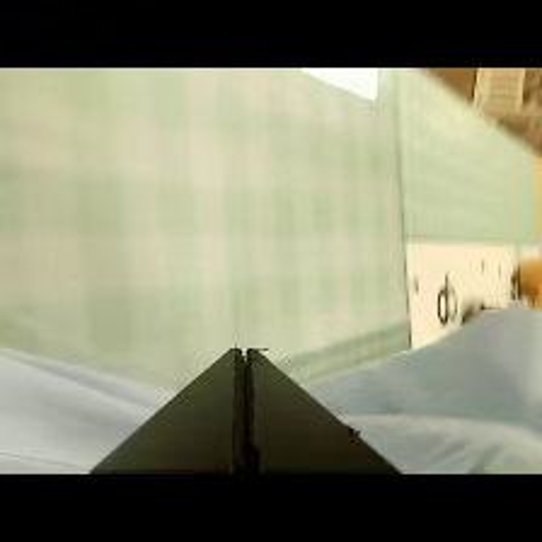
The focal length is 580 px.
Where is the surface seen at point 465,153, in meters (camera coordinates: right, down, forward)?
(0.378, -0.225, 1.030)

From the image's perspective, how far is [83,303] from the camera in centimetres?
37.3

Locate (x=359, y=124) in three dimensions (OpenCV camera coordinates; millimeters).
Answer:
(127, -186, 694)

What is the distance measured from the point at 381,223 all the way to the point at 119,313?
1.435ft

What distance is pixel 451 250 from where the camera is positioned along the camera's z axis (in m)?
0.946

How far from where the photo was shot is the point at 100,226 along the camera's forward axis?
0.383m

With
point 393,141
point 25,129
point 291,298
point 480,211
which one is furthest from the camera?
point 480,211

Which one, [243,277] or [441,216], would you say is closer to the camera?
[243,277]

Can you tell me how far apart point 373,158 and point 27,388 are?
1.729 ft

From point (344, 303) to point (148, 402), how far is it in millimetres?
303

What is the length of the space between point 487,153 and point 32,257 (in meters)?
1.023

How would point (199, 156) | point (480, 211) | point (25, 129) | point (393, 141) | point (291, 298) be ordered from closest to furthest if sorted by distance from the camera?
point (25, 129)
point (199, 156)
point (291, 298)
point (393, 141)
point (480, 211)

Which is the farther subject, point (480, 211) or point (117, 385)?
point (480, 211)

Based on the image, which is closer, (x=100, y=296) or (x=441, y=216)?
(x=100, y=296)

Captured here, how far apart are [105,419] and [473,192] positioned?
34.34 inches

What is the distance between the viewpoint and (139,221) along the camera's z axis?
40.9 centimetres

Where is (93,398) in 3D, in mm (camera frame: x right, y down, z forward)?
(-104, 77, 381)

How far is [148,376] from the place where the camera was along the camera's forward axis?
1.377 feet

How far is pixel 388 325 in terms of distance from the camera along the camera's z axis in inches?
29.46

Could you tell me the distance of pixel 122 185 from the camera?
39.6 centimetres

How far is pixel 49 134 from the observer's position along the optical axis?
0.348m

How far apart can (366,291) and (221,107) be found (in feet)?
1.043

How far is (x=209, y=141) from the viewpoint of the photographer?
1.530 ft
